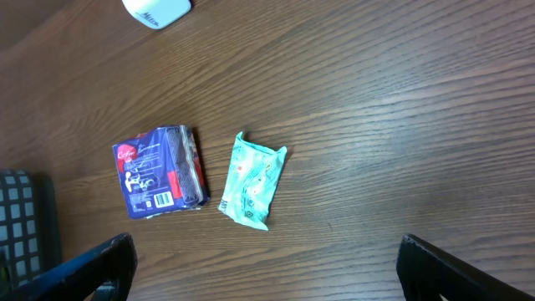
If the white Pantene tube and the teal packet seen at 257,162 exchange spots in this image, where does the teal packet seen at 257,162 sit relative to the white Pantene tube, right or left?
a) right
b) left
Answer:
b)
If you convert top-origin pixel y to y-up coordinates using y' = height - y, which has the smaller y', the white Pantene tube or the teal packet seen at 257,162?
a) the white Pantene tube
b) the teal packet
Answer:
b)
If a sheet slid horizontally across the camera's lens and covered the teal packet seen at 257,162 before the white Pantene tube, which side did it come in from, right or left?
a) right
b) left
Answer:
a)
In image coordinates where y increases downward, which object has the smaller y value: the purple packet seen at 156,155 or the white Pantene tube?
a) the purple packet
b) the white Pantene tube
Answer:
b)
